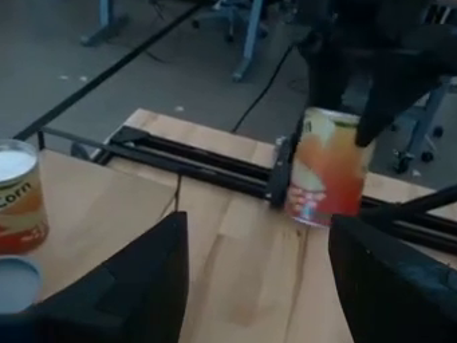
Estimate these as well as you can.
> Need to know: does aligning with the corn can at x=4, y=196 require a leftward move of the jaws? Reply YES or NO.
YES
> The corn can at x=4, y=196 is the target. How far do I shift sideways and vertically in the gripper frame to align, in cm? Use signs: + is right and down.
(-21.5, 10.9)
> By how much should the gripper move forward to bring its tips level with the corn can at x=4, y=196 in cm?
26.3
